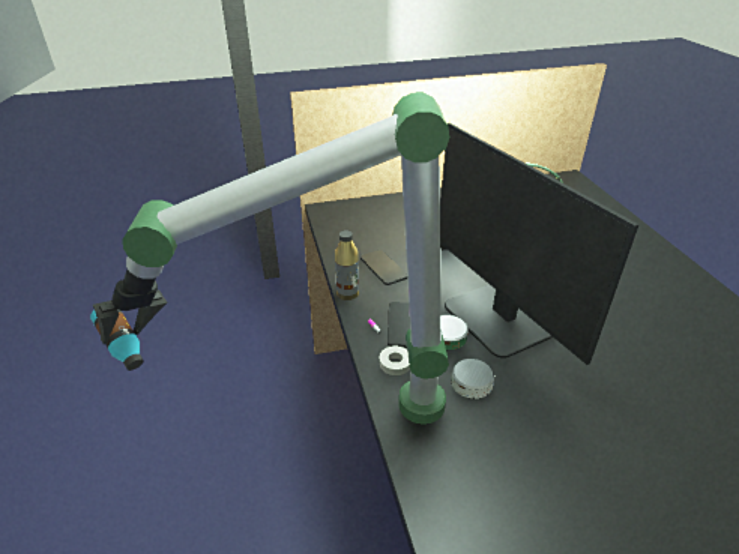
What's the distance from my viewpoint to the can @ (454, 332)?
3.9 feet

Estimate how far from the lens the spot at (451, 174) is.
4.1 feet

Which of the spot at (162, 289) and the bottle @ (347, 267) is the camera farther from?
the spot at (162, 289)

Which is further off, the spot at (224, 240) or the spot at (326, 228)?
the spot at (224, 240)

